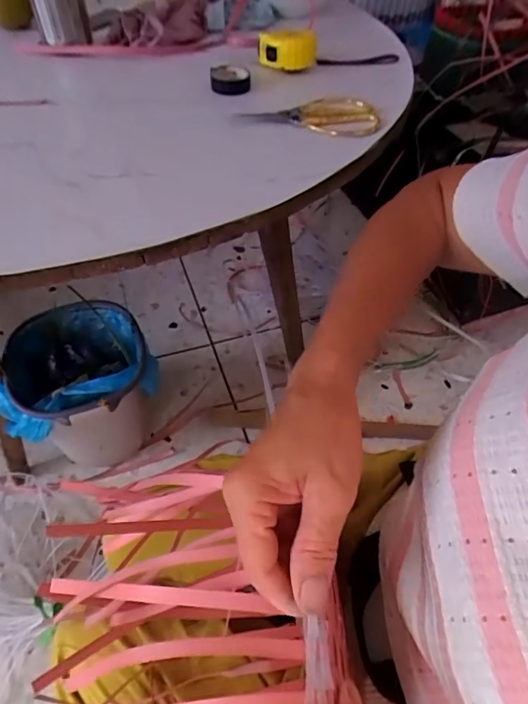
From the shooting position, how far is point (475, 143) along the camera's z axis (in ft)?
3.286

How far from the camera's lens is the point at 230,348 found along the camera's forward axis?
1.131m

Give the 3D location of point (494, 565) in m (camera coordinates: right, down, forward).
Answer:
(0.107, 0.099, 0.211)

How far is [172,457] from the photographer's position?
0.930m

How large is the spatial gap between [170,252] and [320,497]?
26.9cm

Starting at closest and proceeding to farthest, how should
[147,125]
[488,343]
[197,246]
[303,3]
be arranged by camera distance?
[197,246] < [147,125] < [303,3] < [488,343]

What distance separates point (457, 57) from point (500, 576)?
47.86 inches

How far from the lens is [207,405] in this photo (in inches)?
40.11

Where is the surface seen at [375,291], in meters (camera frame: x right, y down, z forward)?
(0.081, -0.044, 0.330)

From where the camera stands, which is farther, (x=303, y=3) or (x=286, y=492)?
(x=303, y=3)

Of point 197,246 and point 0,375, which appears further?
point 0,375

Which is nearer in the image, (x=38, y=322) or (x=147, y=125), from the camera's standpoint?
(x=147, y=125)

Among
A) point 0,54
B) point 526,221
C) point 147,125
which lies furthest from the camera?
point 0,54

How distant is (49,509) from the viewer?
2.829ft

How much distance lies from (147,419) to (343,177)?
68.0cm

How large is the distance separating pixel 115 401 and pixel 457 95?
3.403ft

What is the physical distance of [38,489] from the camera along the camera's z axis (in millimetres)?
874

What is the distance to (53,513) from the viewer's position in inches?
33.95

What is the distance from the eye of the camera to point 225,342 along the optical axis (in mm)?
1143

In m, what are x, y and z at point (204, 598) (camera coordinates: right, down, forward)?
(-0.037, 0.154, 0.283)

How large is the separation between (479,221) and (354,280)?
9.8cm

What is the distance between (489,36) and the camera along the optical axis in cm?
104.3
